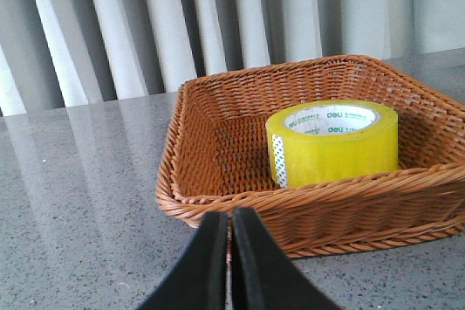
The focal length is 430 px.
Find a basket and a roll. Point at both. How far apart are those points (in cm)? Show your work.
Basket: at (457, 152), depth ≈ 32.9 cm
Roll: at (323, 140), depth ≈ 32.4 cm
Gap in the image plane ≈ 10.3 cm
Depth gap = 32.9 - 32.4 = 0.5 cm
Straight-line distance = sqrt(gap in the image plane^2 + depth gap^2) = sqrt(10.3^2 + 0.5^2) = 10.3 cm
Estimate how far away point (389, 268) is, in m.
0.28
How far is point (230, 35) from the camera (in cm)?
77.2
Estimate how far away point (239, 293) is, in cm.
9.0
